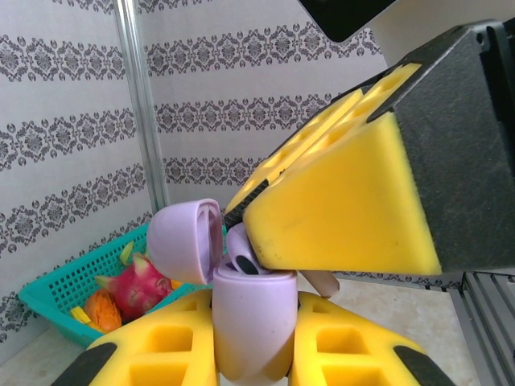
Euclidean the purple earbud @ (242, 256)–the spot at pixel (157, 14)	0.777 m
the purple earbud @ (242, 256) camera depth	0.074 m
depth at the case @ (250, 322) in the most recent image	0.069 m
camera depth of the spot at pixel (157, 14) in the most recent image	0.697 m
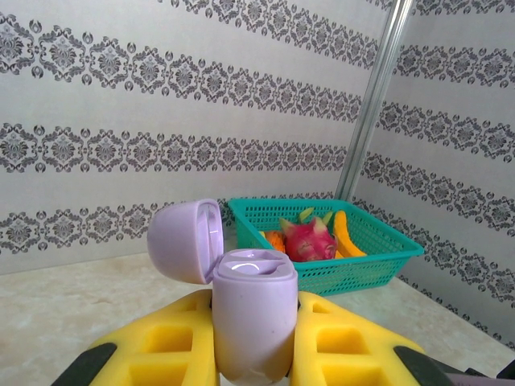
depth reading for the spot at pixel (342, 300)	0.602 m
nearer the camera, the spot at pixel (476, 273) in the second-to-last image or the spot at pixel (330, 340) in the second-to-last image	The spot at pixel (330, 340) in the second-to-last image
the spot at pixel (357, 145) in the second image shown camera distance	0.860 m
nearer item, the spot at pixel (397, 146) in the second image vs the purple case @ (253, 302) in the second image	The purple case @ (253, 302) in the second image
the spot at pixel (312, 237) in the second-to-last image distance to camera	0.069 m
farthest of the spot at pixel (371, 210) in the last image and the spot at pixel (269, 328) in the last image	The spot at pixel (371, 210) in the last image
